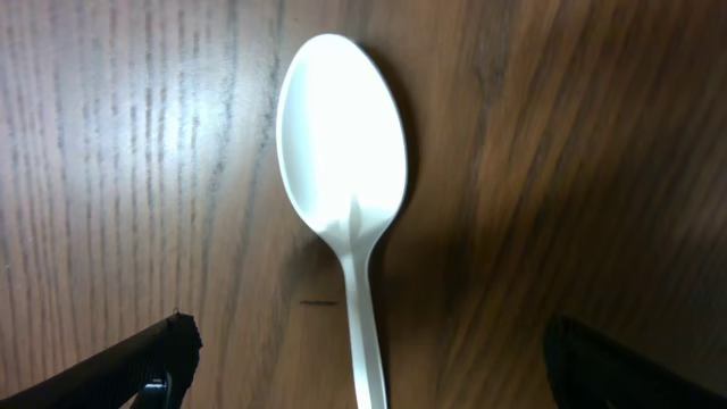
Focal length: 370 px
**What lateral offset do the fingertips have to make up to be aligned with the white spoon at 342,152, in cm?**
Left: 0.7 centimetres

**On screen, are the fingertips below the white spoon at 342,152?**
Yes

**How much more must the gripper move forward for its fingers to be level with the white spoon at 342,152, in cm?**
4.2 centimetres

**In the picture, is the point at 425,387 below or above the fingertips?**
Below

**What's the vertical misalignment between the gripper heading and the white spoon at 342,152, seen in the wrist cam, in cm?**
Up: 3.6 centimetres

